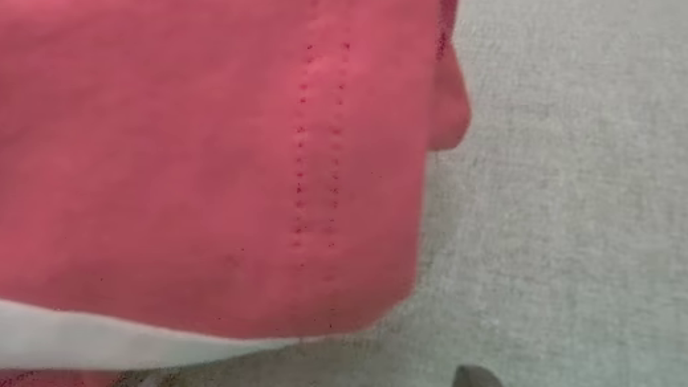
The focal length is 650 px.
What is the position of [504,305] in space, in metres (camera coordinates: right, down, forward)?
(0.034, 0.023, 0.137)

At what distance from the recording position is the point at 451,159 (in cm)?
18.1

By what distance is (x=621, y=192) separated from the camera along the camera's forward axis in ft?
0.550

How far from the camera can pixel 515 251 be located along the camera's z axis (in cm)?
15.0

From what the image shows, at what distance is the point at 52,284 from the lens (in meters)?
0.104

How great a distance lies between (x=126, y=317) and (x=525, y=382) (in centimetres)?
7.4

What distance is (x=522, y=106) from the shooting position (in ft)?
0.672

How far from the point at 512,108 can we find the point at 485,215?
5.5 cm

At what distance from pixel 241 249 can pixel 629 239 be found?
0.096 meters

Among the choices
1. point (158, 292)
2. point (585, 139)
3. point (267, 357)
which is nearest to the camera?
point (158, 292)

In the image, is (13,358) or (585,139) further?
(585,139)

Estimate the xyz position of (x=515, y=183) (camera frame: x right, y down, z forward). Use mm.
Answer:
(43, -2, 171)

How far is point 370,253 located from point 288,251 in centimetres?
1.3

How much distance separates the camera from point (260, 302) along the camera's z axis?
10.3 centimetres

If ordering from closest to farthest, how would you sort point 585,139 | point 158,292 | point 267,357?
point 158,292
point 267,357
point 585,139

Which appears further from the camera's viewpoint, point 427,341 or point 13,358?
point 427,341

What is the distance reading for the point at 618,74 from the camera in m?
0.224

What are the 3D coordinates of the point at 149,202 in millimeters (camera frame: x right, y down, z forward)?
(-30, 1, 102)

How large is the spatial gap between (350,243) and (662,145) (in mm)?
122

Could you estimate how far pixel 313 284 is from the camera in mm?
102

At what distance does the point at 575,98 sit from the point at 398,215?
0.128 metres

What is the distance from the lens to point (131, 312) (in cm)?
10.6
